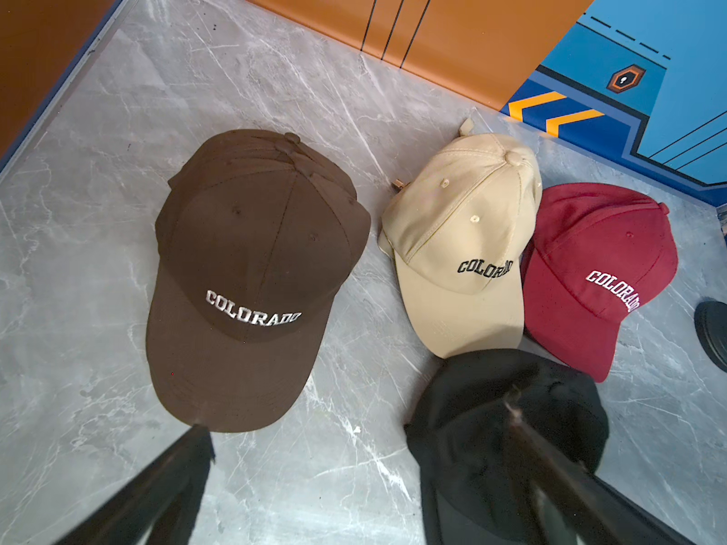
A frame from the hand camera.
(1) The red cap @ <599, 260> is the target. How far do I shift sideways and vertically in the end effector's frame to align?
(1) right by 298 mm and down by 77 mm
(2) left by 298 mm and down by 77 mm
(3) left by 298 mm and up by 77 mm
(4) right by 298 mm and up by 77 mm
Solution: 1
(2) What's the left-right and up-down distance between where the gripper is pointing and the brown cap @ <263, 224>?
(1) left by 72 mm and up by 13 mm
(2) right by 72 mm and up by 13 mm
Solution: 1
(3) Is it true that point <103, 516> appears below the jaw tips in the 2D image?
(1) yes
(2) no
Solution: 1
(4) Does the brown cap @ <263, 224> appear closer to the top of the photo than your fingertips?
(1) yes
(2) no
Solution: 1
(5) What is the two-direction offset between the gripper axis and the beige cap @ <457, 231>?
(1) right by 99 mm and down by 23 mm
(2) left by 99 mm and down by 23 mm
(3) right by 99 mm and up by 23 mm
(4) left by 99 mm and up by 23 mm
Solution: 1
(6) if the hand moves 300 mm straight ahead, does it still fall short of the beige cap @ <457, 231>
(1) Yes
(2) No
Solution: 2
